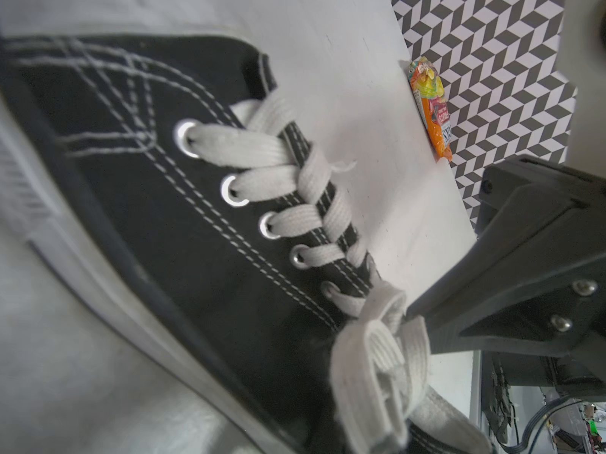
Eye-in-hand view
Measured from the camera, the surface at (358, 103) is 10 inches away.
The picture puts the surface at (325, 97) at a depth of 8 inches.
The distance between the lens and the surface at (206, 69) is 3 inches.
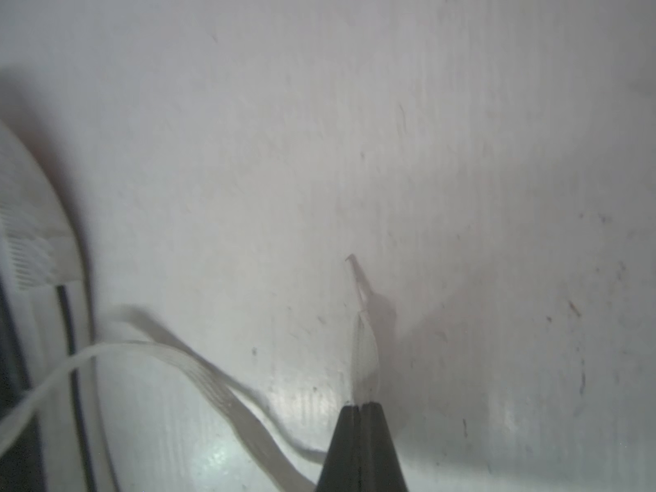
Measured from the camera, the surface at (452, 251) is 4 inches away.
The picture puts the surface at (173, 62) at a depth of 5 inches.
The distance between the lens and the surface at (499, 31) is 3 inches.
